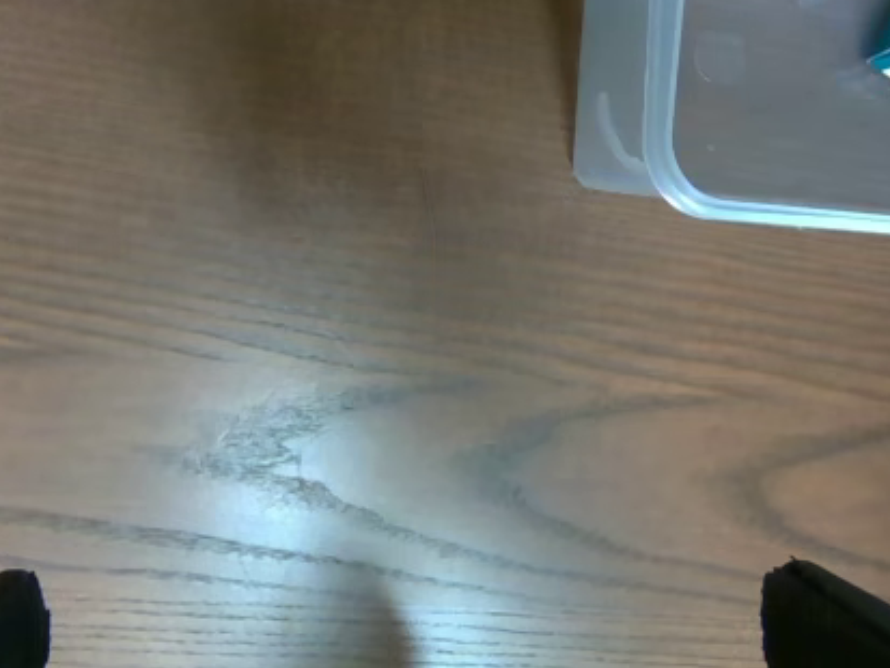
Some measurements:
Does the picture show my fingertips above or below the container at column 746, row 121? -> below
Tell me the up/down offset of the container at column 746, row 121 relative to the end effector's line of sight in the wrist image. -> 3.3 cm up
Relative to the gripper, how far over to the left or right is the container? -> 12.3 cm to the right
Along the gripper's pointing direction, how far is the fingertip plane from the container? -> 21.0 cm
